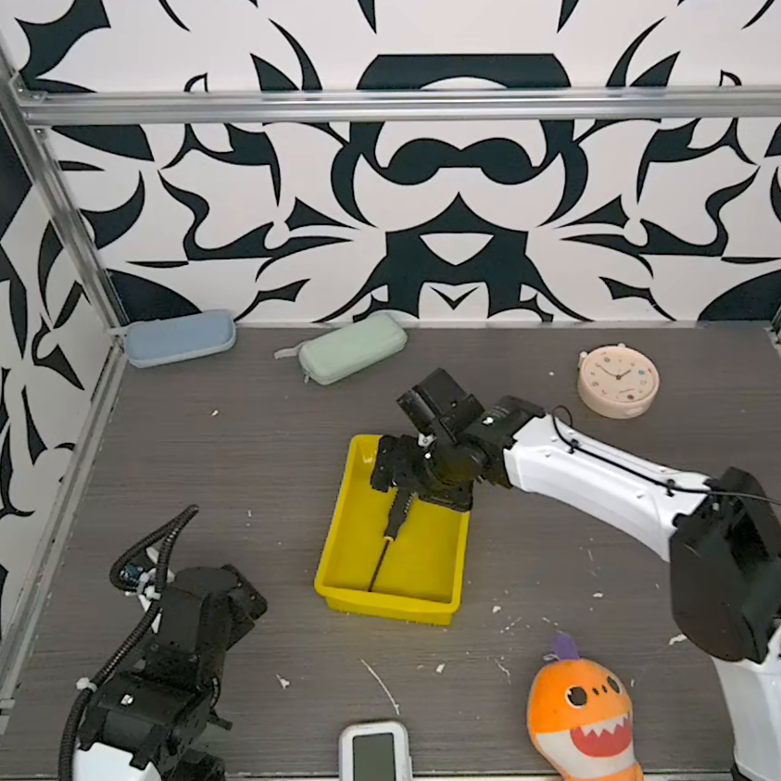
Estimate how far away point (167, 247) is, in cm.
115.9
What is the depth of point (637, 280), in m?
1.208
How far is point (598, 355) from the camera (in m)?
1.151
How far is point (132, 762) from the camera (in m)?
0.534
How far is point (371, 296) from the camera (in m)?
1.237
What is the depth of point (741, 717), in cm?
61.9
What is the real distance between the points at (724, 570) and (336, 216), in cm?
81.3
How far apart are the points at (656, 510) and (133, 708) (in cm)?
44.7
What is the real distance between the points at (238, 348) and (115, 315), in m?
0.230
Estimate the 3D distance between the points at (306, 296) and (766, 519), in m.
0.879
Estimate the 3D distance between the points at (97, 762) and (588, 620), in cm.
59.3
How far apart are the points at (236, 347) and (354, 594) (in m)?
0.530
